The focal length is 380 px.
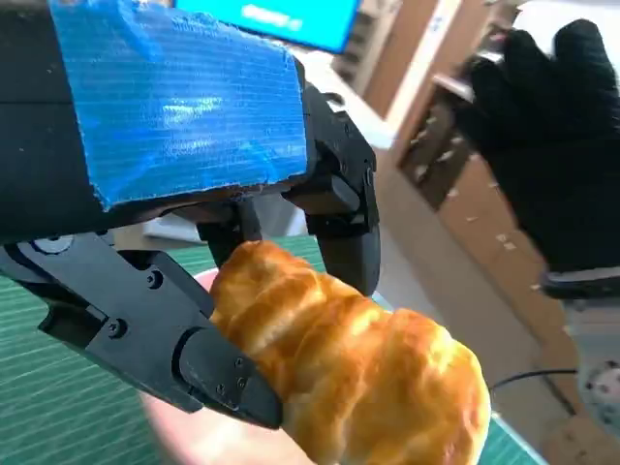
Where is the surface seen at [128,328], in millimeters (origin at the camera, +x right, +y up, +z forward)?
(-38, -20, 80)

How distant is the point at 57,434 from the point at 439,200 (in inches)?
103.92

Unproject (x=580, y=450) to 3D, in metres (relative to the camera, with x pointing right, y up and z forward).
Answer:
(0.944, -0.750, 1.309)

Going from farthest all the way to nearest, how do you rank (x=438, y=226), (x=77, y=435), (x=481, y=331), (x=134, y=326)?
(x=438, y=226) → (x=481, y=331) → (x=77, y=435) → (x=134, y=326)

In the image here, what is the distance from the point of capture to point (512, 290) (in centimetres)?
203.6

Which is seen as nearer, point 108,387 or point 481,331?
point 108,387

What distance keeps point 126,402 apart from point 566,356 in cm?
203.2

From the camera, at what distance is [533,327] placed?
1.911 meters

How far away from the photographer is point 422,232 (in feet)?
7.949

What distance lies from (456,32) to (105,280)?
3.235 meters

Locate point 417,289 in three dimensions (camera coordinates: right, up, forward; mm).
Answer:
(533, -267, 1869)

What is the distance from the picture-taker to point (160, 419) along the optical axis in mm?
200

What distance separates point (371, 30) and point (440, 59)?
1.012 meters

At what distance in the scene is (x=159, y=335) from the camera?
0.086m

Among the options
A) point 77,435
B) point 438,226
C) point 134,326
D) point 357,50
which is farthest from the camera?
point 357,50

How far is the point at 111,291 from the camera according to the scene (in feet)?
0.251

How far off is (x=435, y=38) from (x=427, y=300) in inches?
85.23

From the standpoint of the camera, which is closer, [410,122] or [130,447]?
[130,447]

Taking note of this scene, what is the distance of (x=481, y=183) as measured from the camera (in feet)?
7.522

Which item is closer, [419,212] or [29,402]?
[29,402]

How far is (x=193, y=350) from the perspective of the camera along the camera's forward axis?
0.090 meters

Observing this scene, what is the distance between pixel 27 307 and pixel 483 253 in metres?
2.291

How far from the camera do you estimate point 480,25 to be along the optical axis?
2.544 metres
